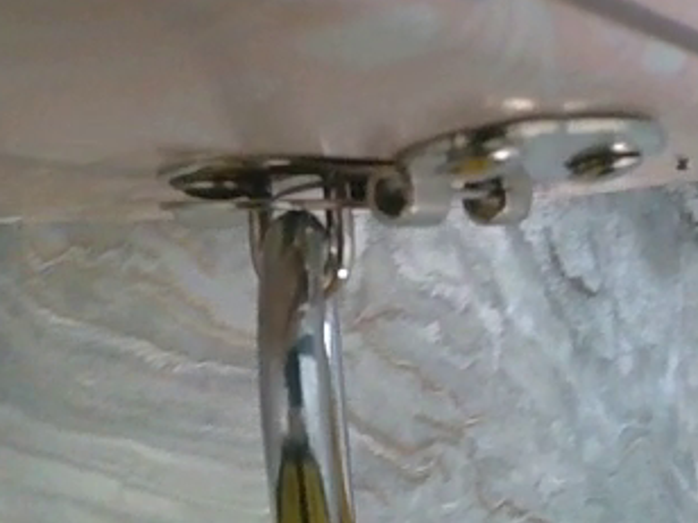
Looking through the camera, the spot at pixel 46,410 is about 136mm away.
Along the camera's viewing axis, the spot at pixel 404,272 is 208mm out.
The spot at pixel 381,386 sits 201mm from the camera.
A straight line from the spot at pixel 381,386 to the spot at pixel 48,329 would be 86mm long.
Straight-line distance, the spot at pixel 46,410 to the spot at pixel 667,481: 279mm.
